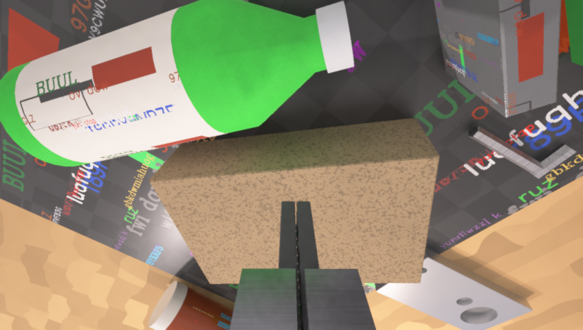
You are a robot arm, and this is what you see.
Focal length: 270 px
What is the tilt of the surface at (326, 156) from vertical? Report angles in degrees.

0

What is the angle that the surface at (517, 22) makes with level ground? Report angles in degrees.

0

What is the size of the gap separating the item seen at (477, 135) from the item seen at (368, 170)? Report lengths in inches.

1.4

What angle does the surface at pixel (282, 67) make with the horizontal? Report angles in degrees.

30

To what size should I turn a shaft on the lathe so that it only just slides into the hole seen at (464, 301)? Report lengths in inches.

0.6

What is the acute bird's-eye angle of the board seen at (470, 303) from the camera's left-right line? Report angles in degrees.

29

